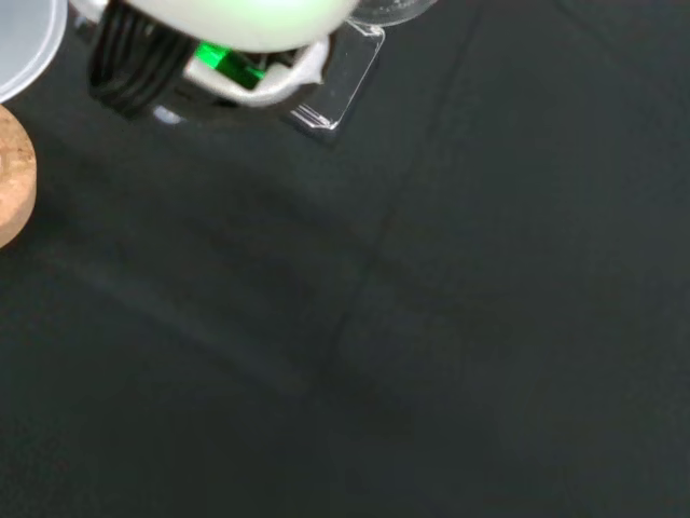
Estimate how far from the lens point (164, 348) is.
approx. 13.5 in
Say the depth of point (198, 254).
approx. 14.4 in
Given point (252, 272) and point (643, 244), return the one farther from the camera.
point (643, 244)
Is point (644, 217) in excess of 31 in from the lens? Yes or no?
no
